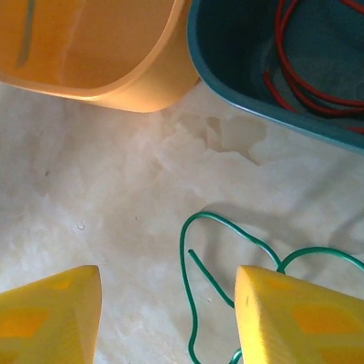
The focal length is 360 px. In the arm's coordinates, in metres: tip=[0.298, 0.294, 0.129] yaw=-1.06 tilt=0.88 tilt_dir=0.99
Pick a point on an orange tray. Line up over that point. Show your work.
Orange tray: at (102, 16)
Where the gripper would land: (274, 271)
Error right in the image ≈ -0.117 m
Error up in the image ≈ 0.198 m
Image right, in the arm's axes = (cos(yaw), sin(yaw)) = (cos(-1.06), sin(-1.06)) = (0.489, -0.872)
Image up, in the arm's axes = (-sin(yaw), cos(yaw)) = (0.872, 0.489)
Move = error right × image right + error up × image up = -0.117 × (0.489, -0.872) + 0.198 × (0.872, 0.489) = (0.115, 0.199) m
Target = tip + move = (0.298, 0.294) + (0.115, 0.199) = (0.413, 0.493) m
Distance to move = √(0.115² + 0.199²) = 0.230 m
Lined up already (within 0.02 m)? 0.230 ≥ 0.02, so no
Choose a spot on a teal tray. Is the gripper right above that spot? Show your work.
Teal tray: at (202, 44)
Where the gripper would land: (274, 271)
Error right in the image ≈ -0.008 m
Error up in the image ≈ 0.104 m
Image right, in the arm's axes = (cos(yaw), sin(yaw)) = (cos(-1.06), sin(-1.06)) = (0.489, -0.872)
Image up, in the arm's axes = (-sin(yaw), cos(yaw)) = (0.872, 0.489)
Move = error right × image right + error up × image up = -0.008 × (0.489, -0.872) + 0.104 × (0.872, 0.489) = (0.087, 0.058) m
Target = tip + move = (0.298, 0.294) + (0.087, 0.058) = (0.385, 0.352) m
Distance to move = √(0.087² + 0.058²) = 0.105 m
Lined up (within 0.02 m)? 0.105 ≥ 0.02, so no
